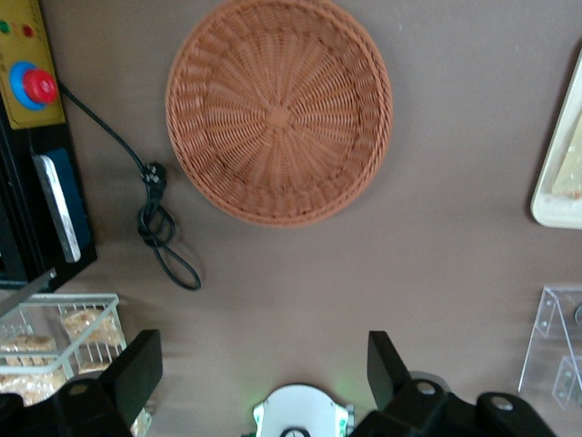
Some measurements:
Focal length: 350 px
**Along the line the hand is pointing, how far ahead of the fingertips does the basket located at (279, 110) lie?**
349 mm from the fingertips.

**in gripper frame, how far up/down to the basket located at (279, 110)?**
Shift 151 mm up.

